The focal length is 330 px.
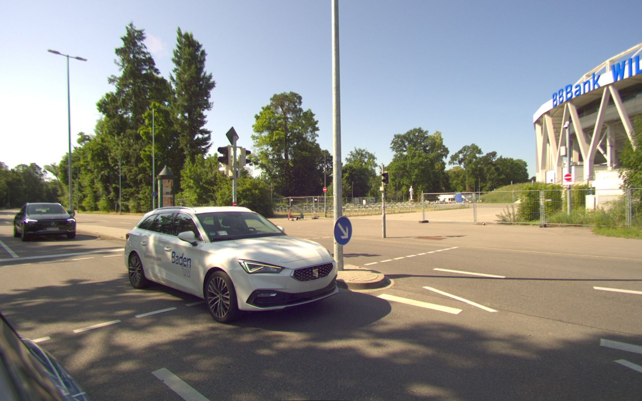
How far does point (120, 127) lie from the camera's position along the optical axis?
5236cm

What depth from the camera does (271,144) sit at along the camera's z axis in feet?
195

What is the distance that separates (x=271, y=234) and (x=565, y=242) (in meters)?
12.8

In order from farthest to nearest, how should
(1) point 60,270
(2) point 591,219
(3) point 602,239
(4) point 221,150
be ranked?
1. (2) point 591,219
2. (3) point 602,239
3. (4) point 221,150
4. (1) point 60,270

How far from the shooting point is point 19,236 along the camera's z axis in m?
14.3

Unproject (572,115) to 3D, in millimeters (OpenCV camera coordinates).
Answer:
(52377, -16627, 68176)

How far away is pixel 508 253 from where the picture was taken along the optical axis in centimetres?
1072

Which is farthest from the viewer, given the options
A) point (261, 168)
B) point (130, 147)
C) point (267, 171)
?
point (261, 168)

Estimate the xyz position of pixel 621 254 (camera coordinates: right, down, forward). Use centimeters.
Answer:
(921, 163, 1006)

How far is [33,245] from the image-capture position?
12573 mm

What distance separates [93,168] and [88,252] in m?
57.9

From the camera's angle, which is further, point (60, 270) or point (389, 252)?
point (389, 252)

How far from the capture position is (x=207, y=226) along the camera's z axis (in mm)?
6336

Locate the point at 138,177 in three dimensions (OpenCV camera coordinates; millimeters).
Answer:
(-26546, -3169, 49947)

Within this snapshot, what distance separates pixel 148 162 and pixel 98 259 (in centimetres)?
4291

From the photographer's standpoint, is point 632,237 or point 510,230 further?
point 510,230

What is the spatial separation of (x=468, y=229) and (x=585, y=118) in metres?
76.0

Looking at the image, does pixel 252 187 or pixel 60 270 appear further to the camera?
pixel 252 187

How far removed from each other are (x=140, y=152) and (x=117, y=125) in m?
7.57

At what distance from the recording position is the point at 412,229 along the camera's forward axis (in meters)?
19.4

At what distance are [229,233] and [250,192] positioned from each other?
28154 millimetres

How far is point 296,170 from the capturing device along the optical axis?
61070mm

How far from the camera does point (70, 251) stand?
10.6 metres
